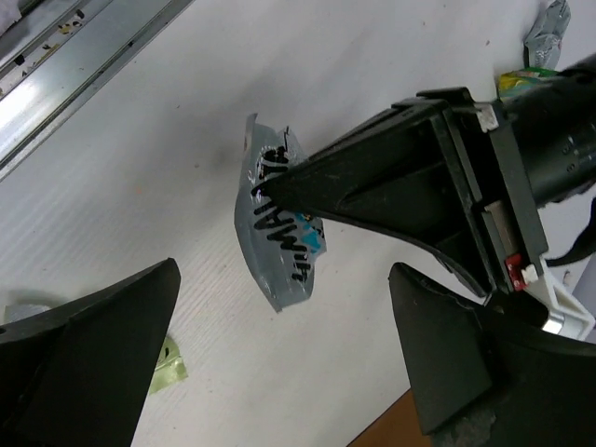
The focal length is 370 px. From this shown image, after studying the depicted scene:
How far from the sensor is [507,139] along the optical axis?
142 mm

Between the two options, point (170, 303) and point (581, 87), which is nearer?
point (170, 303)

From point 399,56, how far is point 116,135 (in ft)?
0.80

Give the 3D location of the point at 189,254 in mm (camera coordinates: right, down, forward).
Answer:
(-74, 18, 249)

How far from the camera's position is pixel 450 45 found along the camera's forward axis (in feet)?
1.17

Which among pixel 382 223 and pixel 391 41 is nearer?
pixel 382 223

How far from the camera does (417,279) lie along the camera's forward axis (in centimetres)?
11.9

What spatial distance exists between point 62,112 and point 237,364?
0.21 meters

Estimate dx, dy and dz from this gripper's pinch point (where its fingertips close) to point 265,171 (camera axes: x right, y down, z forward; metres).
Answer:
(-0.008, -0.042, 0.012)

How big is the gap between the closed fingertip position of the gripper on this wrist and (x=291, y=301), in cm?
1.9

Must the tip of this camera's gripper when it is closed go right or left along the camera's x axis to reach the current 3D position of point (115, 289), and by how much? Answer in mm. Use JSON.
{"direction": "left", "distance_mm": 48}

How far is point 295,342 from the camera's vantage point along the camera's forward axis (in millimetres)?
314

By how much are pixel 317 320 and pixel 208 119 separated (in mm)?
191

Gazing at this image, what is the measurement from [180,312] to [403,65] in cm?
28.1

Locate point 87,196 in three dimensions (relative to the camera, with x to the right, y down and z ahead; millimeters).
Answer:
(-123, -19, 210)

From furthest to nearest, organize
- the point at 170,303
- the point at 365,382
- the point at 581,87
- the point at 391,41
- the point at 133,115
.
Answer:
the point at 365,382 > the point at 391,41 > the point at 133,115 > the point at 581,87 > the point at 170,303

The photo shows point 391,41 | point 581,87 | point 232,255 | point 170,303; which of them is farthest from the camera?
point 391,41

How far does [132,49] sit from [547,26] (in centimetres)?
45.1

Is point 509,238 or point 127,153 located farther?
point 127,153

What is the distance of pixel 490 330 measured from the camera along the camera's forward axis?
7.9 cm

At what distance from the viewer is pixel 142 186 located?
0.23 metres

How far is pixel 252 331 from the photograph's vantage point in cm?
28.8

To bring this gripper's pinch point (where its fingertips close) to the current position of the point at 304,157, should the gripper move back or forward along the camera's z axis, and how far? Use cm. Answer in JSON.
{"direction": "forward", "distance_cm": 2.9}

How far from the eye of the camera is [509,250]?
0.16 m

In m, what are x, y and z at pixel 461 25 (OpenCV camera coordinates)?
(0.163, -0.203, 0.360)

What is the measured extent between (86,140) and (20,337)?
166 millimetres

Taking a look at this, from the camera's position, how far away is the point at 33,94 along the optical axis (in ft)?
0.63
